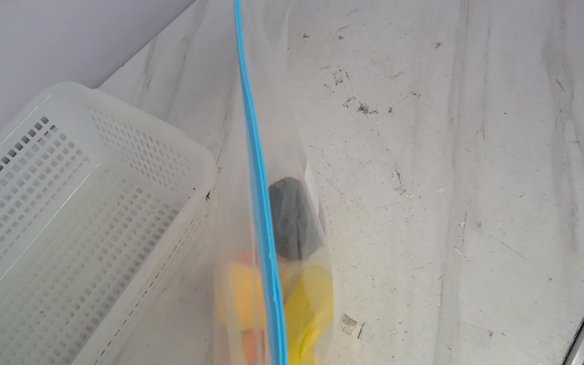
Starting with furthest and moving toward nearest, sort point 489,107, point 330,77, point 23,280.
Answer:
1. point 330,77
2. point 489,107
3. point 23,280

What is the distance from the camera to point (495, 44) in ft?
1.854

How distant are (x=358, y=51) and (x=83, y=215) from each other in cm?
45.6

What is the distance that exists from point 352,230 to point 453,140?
17.9cm

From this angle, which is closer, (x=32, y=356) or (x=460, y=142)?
(x=32, y=356)

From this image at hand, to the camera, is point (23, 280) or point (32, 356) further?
point (23, 280)

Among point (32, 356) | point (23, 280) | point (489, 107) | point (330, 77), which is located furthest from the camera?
point (330, 77)

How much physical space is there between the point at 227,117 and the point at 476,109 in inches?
13.57

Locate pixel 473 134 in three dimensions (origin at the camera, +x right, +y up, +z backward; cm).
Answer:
(23.6, 5.5, -48.8)

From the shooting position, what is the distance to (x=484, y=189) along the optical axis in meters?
0.447

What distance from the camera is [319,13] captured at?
637 mm

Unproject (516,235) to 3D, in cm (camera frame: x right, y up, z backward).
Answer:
(25.6, -5.8, -41.3)

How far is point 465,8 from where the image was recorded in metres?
0.610

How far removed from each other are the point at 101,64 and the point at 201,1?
20.4 cm

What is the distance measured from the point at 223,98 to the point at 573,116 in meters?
0.474

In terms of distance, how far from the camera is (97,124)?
465 mm

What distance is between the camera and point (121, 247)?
446 millimetres

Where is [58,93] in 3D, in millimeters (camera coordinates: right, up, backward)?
(-286, 98, -452)

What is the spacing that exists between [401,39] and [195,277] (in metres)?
0.452

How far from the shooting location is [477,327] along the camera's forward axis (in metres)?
0.366

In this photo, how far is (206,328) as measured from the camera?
39.0cm

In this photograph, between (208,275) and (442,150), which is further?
(442,150)

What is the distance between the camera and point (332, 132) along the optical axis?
0.512 metres
